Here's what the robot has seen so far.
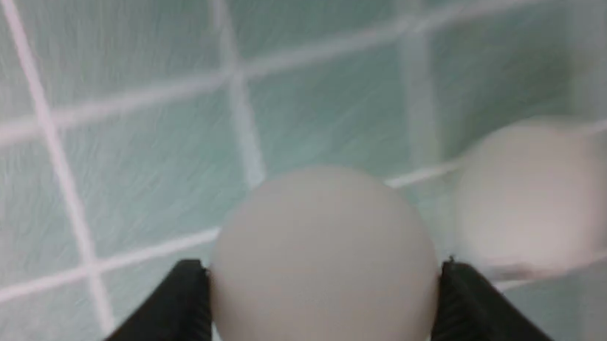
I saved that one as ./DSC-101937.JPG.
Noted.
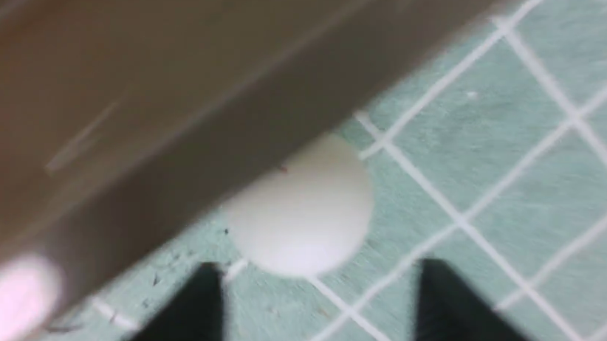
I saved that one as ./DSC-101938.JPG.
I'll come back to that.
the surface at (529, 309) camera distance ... 0.228 m.
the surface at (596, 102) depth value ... 0.201 m.
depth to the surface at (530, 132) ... 0.201 m.
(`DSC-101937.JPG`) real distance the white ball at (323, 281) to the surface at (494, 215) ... 0.085 m.
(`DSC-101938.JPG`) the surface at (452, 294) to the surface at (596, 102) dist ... 0.125 m.
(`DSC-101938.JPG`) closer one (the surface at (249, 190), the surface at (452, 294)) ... The surface at (452, 294).
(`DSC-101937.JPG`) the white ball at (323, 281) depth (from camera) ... 0.104 m.
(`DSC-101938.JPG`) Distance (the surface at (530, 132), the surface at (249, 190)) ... 0.091 m.
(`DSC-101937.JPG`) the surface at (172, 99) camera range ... 0.153 m.
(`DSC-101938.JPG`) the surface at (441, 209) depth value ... 0.204 m.
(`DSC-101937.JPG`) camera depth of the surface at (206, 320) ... 0.110 m.
